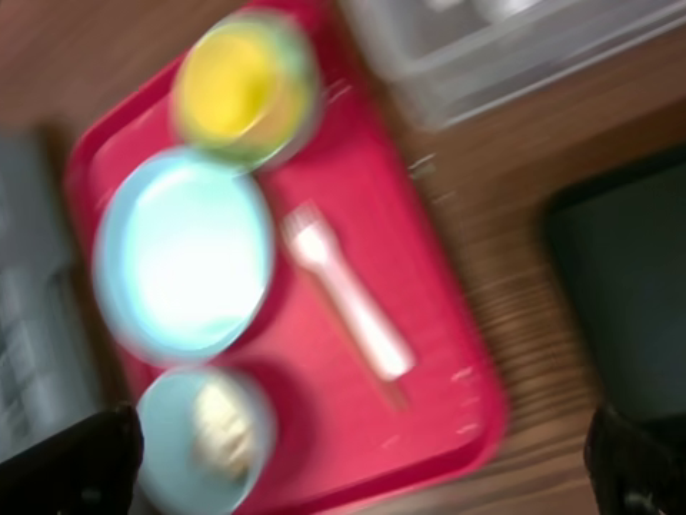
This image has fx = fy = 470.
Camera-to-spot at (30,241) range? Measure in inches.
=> About 18.2 inches.
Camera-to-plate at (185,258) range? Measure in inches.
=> Roughly 16.8 inches from the viewpoint.
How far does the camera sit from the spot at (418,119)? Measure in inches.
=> Estimated at 13.8 inches.
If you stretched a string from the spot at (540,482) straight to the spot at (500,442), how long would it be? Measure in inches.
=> roughly 1.4 inches
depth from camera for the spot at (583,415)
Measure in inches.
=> Looks like 12.0 inches.
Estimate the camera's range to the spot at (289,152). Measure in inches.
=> 14.2 inches or so.
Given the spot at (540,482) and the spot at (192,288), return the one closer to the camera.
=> The spot at (540,482) is nearer.
